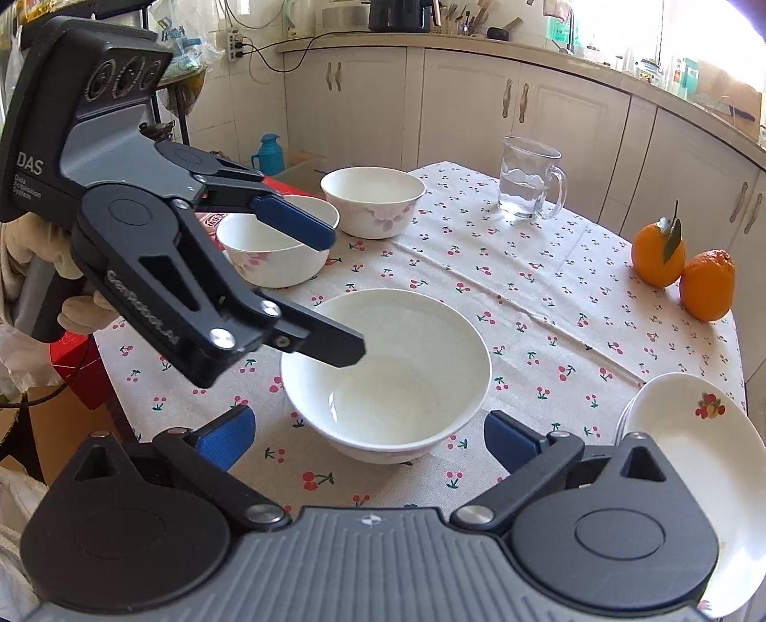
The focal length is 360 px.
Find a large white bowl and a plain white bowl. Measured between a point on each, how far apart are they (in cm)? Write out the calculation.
Large white bowl: pixel (267, 258), depth ~ 26.4 cm
Plain white bowl: pixel (365, 210), depth ~ 32.3 cm
Offset across the image ~ 9.4 cm
Depth offset = 32.3 - 26.4 = 5.9 cm
Total distance = sqrt(offset across the image**2 + depth offset**2) = sqrt(9.4**2 + 5.9**2) = 11.1 cm
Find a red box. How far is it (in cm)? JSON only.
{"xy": [91, 385], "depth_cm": 31.2}
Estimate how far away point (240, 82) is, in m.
1.33
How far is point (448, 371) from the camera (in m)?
0.19
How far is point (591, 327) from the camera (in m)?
0.29
